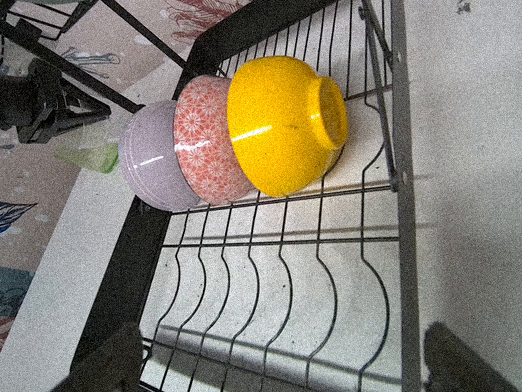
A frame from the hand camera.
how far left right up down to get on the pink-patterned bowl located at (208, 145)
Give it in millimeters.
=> 57 mm left, 5 mm up
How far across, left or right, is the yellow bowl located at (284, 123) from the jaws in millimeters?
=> 2 mm right
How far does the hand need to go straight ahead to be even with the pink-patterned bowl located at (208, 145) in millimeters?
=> approximately 149 mm
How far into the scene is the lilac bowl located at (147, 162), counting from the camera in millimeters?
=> approximately 264 mm
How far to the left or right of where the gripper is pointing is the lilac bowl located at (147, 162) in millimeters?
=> 124 mm left
